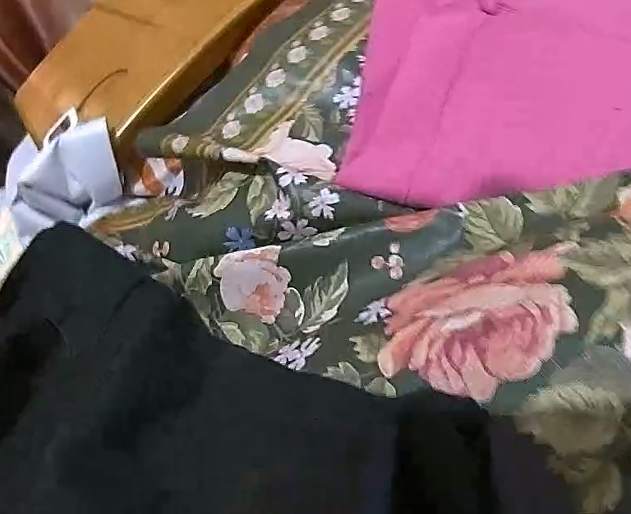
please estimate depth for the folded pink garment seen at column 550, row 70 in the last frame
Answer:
0.208 metres.
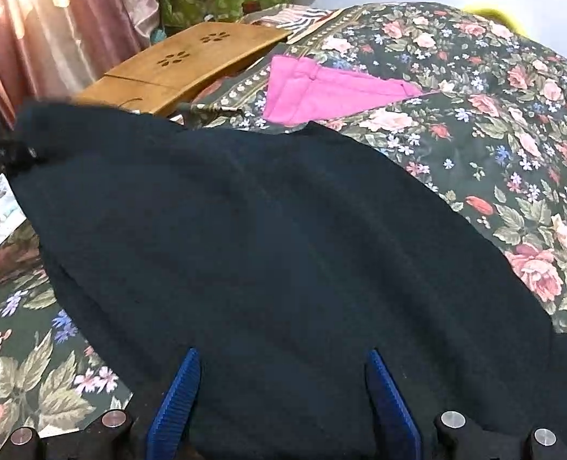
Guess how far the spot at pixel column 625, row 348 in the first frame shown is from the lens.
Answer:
0.105 metres.
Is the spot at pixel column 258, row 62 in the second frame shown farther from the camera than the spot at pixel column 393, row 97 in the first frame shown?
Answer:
Yes.
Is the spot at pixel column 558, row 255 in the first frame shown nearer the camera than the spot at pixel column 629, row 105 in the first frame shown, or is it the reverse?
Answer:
The spot at pixel column 558, row 255 in the first frame shown.
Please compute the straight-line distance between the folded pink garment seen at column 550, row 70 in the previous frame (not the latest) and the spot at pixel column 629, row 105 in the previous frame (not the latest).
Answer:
0.040 metres.
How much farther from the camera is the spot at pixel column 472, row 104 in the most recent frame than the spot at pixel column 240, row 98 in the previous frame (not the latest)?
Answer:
0.052 metres.
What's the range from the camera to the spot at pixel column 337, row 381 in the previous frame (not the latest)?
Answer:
0.141 metres.
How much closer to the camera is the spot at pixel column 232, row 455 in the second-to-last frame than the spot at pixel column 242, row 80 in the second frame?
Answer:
0.361 metres.
